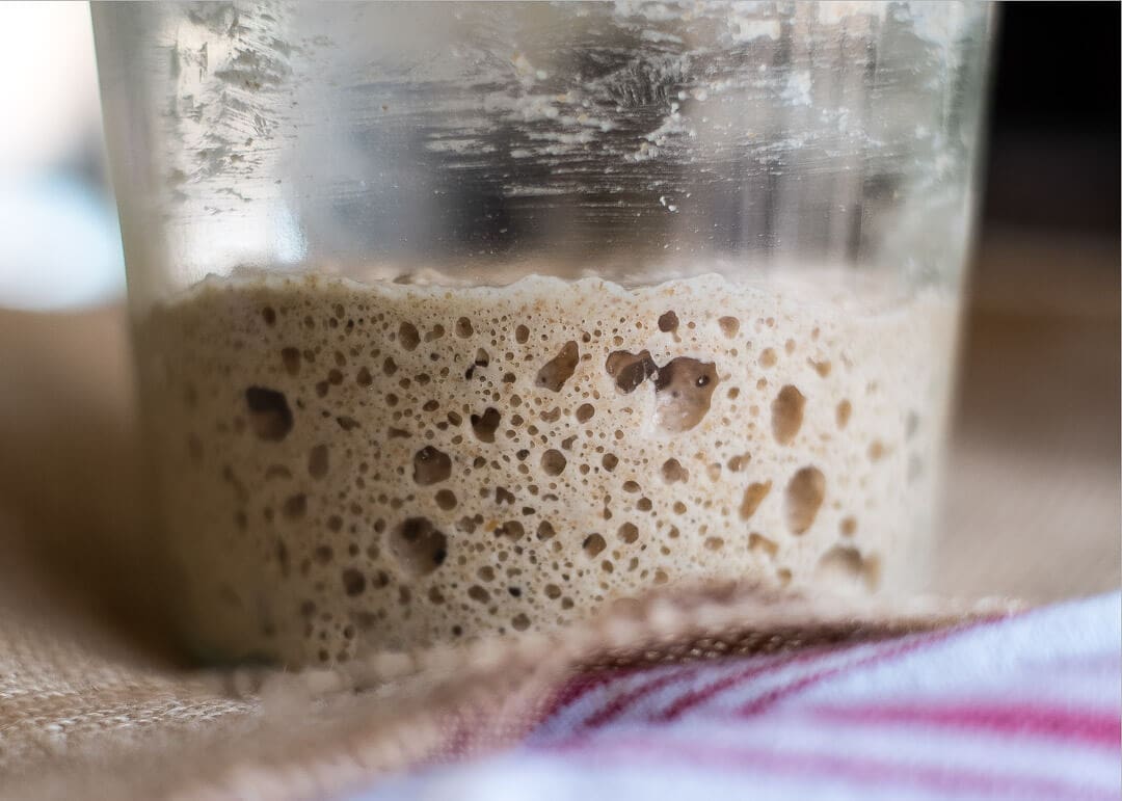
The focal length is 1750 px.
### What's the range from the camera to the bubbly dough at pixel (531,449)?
The z-distance from the camera to the bubbly dough at pixel (531,449) is 0.175 metres.

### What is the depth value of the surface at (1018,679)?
The surface at (1018,679) is at a depth of 0.149 metres.

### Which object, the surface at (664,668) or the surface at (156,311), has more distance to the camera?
Between the surface at (664,668) and the surface at (156,311), the object deeper in the scene is the surface at (156,311).

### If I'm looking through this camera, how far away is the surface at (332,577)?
In this image, the depth of the surface at (332,577) is roughly 0.183 metres.

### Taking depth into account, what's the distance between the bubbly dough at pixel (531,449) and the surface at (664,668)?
In the real scene, the bubbly dough at pixel (531,449) and the surface at (664,668) are separated by 0.030 metres, point to point.

